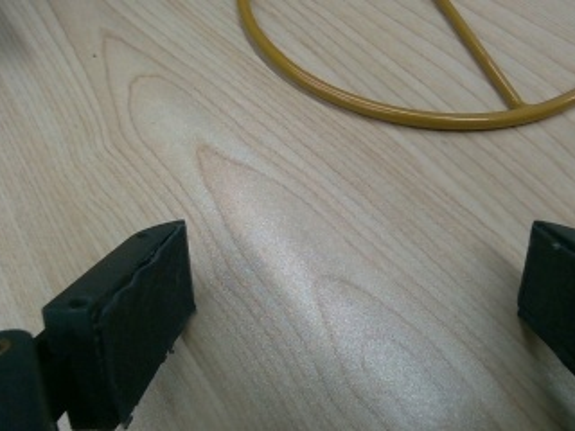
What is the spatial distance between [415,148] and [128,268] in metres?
0.091

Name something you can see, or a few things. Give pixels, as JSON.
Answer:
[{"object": "base ring", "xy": [444, 121]}]

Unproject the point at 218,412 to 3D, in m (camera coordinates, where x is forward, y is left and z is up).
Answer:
(0.090, 0.015, -0.045)

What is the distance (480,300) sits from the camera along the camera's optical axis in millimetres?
96

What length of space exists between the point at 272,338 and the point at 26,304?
64 millimetres

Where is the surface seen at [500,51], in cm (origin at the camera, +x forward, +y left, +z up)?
(13.8, -7.9, 6.1)

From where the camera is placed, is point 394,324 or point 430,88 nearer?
point 394,324

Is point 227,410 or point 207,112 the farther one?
point 207,112

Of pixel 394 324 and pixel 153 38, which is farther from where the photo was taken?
pixel 153 38

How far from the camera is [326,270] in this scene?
104 millimetres

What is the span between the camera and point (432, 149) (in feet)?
0.393

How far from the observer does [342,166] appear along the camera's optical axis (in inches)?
4.71

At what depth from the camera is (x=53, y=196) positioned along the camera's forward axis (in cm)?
12.2

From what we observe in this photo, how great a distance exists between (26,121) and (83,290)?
0.103 meters

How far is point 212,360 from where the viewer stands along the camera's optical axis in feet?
0.314

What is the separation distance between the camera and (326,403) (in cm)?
8.8

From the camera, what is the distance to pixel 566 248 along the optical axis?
0.068 metres

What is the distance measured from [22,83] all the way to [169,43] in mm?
53
